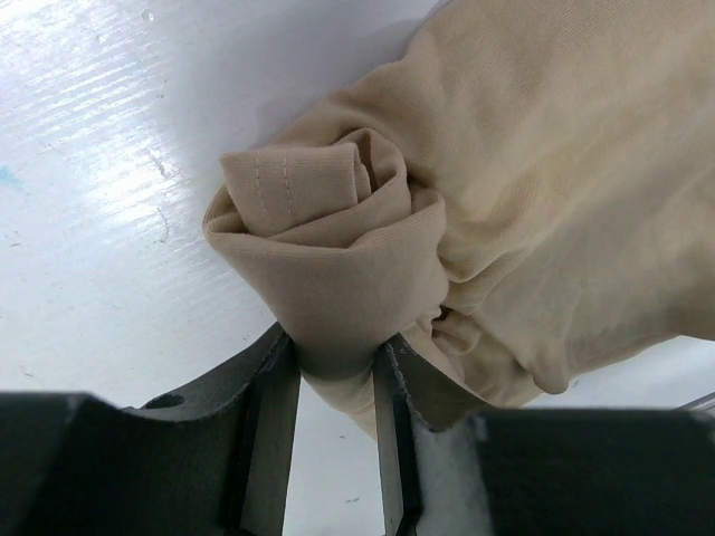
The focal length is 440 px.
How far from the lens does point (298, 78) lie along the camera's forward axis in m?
0.12

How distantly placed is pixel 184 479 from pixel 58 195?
107mm

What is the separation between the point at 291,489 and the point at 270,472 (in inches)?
8.01

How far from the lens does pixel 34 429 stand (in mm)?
32

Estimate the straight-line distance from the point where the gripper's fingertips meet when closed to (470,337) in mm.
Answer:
79

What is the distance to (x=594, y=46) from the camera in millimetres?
129

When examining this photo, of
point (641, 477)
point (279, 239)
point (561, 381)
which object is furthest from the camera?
point (561, 381)

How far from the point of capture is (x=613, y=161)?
0.16m

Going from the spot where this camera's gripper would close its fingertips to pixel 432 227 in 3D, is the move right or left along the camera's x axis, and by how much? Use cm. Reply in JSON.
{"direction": "right", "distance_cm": 2.9}

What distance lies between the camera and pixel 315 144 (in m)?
0.13

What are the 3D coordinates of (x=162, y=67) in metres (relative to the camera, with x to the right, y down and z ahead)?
(-0.049, -0.052, 0.111)

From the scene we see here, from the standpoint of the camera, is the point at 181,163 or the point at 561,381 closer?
the point at 181,163

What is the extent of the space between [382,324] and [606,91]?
10.4 centimetres

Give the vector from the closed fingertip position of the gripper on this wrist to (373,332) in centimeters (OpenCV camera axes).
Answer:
(1.1, 0.1, -1.8)

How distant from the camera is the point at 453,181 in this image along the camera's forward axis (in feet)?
0.47

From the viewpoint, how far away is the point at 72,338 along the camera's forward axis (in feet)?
0.51

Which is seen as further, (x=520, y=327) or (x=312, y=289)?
(x=520, y=327)

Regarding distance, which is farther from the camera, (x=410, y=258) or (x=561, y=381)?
(x=561, y=381)

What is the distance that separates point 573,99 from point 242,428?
0.14m

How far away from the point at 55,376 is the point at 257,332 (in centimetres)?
7.8

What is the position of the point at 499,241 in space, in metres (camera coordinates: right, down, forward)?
(0.053, -0.011, 0.162)

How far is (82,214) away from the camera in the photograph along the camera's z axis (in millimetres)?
129

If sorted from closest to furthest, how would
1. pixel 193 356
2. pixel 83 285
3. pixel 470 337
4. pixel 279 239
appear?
pixel 279 239, pixel 83 285, pixel 193 356, pixel 470 337

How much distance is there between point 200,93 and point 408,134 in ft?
0.20

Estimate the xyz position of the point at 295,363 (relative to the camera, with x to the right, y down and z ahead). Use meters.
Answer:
(-0.017, 0.026, 0.123)

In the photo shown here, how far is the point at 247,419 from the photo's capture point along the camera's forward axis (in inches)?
2.93

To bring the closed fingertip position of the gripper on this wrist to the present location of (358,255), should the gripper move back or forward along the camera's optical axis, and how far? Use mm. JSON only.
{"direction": "back", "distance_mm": 35}
